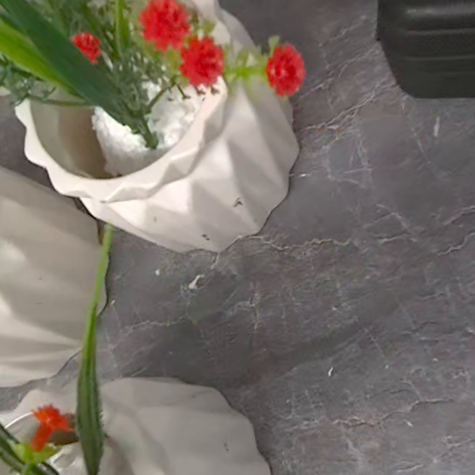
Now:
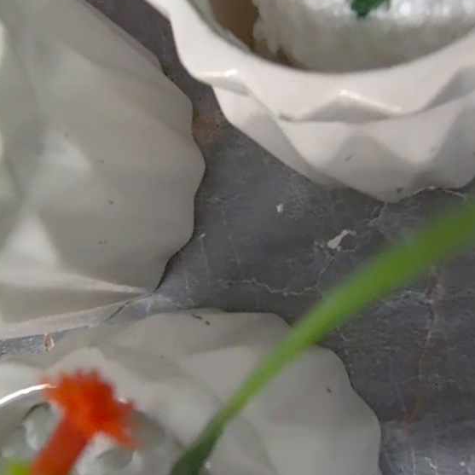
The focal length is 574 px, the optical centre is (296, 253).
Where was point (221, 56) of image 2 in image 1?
[72, 181]
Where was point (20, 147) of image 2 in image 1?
out of view
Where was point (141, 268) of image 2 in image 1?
[74, 325]
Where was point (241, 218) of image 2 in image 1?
[135, 285]
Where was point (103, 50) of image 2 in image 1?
[28, 197]
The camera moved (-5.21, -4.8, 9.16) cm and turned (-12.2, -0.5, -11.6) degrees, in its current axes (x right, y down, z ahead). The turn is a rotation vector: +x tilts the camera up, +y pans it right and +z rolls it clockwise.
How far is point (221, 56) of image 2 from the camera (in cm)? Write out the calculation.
In image 1: (72, 181)
Lens distortion: small, but non-square pixels can throw off triangulation
Depth ~ 9.2 cm
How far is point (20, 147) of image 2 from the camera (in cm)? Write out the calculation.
In image 1: out of view, so can't triangulate
Depth ~ 10.7 cm
